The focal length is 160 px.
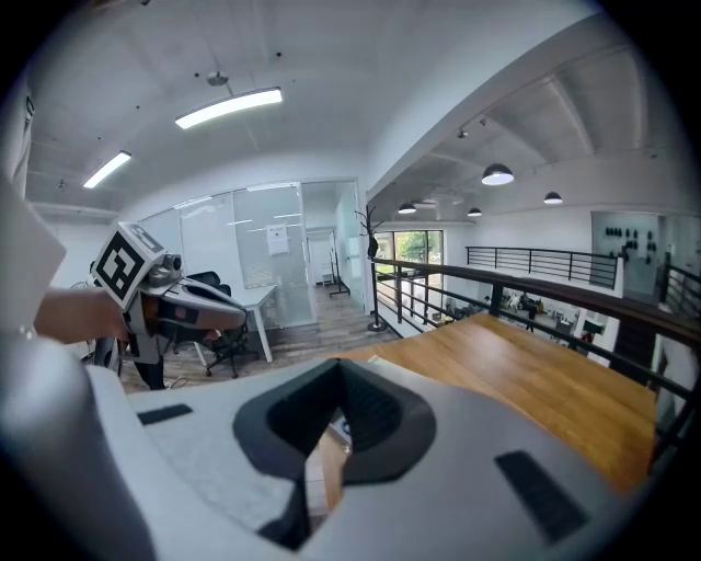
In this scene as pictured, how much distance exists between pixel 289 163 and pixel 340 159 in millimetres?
798

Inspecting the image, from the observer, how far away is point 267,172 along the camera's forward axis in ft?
7.105

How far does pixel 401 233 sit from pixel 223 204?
5829 mm

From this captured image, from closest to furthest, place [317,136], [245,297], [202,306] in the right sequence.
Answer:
[202,306] → [245,297] → [317,136]

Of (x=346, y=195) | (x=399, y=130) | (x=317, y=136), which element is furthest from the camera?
(x=346, y=195)

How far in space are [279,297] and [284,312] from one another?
268 millimetres

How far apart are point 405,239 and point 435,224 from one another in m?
1.384

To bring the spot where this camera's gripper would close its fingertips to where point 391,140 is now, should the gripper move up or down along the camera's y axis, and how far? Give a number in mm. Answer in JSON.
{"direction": "up", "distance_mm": 1665}

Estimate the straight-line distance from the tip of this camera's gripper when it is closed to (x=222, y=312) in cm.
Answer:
16.1

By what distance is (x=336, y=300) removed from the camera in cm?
374.2

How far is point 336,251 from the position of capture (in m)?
4.343

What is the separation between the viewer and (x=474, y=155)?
2.951 meters

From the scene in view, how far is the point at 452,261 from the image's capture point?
21.039 feet

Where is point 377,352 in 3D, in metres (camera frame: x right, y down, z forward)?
(0.140, 0.304, 0.661)

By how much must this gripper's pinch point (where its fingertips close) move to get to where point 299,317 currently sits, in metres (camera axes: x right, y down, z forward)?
(-0.738, 0.564, 2.576)

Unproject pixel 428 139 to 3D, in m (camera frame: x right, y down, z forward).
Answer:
(0.731, -1.215, 1.085)

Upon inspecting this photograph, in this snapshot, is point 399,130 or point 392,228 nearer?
point 399,130

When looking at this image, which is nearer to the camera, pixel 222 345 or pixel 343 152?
pixel 222 345

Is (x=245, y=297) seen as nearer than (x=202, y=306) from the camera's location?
No

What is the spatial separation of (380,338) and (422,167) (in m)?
4.644

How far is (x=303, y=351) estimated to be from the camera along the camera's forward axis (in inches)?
76.72

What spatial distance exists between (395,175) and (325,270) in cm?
357.6

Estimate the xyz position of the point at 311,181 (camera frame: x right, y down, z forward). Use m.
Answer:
(-0.501, -1.526, 2.311)

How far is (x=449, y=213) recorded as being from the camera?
4354 mm

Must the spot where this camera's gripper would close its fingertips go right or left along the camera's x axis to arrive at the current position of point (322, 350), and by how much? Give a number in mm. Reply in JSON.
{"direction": "left", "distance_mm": 260}

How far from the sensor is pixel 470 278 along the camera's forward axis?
1.032 m

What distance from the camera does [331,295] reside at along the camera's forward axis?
4.203 m
